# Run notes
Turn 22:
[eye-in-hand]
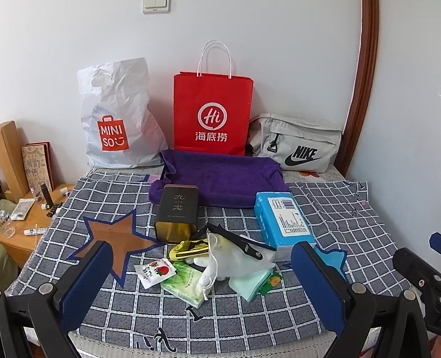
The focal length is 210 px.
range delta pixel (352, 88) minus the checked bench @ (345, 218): 202 millimeters
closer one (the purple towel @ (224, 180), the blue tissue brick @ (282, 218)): The blue tissue brick
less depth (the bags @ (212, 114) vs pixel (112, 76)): Pixel (112, 76)
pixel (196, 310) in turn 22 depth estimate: 292 millimeters
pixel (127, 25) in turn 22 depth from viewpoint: 509 millimeters
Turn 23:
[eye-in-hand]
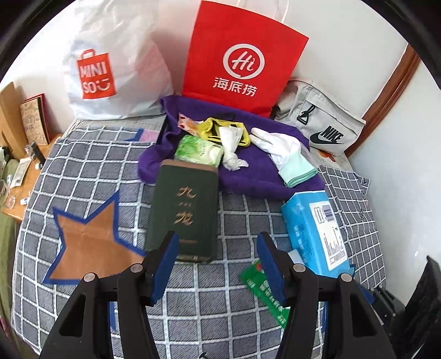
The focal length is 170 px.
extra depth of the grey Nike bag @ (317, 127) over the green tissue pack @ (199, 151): 106 millimeters
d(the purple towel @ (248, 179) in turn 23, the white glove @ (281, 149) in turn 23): 121 millimeters
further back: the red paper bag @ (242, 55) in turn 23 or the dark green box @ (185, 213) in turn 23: The red paper bag
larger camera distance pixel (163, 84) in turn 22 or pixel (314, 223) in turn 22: Pixel (163, 84) in turn 22
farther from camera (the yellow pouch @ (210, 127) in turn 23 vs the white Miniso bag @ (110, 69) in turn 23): The yellow pouch
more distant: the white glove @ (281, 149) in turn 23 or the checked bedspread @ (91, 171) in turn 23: The white glove
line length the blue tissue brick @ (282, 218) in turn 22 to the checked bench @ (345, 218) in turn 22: 245 millimeters
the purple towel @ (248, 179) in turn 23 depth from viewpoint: 264 millimeters
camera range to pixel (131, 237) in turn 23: 205 millimeters
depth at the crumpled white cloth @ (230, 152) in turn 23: 295 millimeters
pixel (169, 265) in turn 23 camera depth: 91 millimeters
